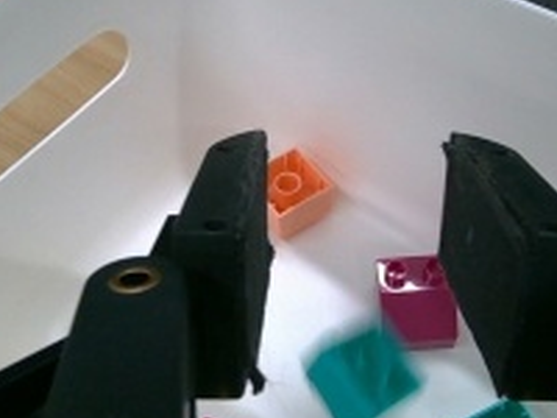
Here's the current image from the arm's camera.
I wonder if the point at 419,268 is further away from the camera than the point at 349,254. no
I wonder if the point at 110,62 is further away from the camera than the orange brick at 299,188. yes
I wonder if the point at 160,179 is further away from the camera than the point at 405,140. yes
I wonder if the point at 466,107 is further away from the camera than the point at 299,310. no
